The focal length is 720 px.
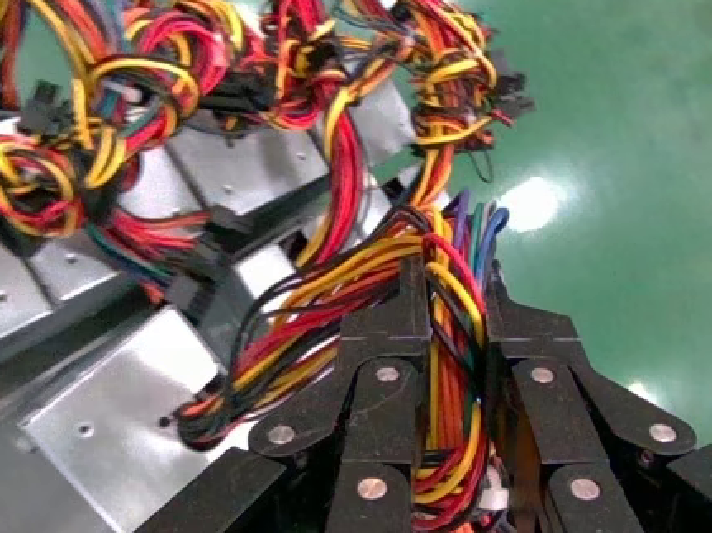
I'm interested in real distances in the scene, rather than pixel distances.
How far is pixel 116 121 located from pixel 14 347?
0.377ft

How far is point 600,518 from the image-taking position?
3.21 inches

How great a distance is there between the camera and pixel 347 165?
356 mm

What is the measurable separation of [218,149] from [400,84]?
115mm

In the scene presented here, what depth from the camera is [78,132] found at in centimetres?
24.1

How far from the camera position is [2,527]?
36.9 cm

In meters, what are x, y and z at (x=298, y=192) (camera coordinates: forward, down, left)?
(0.371, -0.038, 0.029)

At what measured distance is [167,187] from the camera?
1.083 feet

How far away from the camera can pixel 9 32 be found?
0.317 m

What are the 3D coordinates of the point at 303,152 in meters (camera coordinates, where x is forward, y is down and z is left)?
(0.378, -0.059, 0.027)

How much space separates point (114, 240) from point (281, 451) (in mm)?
225

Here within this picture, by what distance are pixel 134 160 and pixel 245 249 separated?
95mm

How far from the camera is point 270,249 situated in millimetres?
349

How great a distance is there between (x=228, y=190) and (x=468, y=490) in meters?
0.235

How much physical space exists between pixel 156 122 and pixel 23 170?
0.047m

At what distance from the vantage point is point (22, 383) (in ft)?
1.274

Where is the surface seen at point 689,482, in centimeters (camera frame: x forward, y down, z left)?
(8.8, 2.7, -4.2)

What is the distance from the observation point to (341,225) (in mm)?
353
